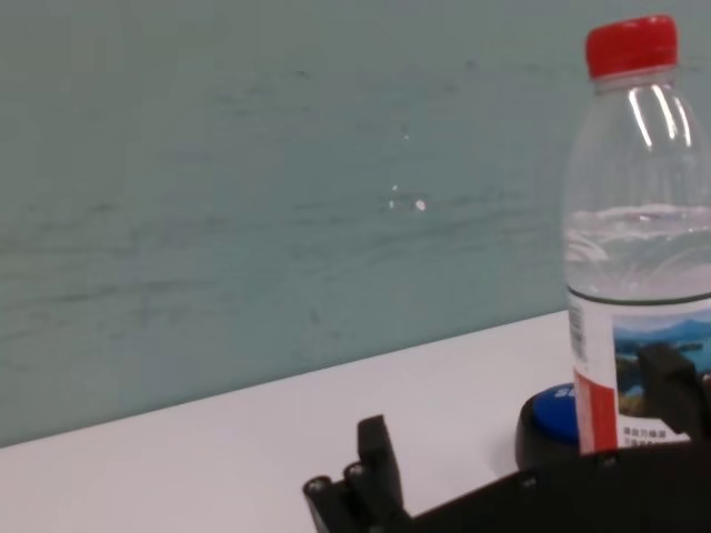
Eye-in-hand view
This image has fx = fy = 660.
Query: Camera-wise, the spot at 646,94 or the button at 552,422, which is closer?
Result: spot at 646,94
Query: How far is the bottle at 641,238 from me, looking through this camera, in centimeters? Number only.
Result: 24.6
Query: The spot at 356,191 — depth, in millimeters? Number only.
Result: 546
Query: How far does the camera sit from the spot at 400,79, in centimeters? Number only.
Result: 53.9
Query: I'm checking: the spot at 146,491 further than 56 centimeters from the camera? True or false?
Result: false
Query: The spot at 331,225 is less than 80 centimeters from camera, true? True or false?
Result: true
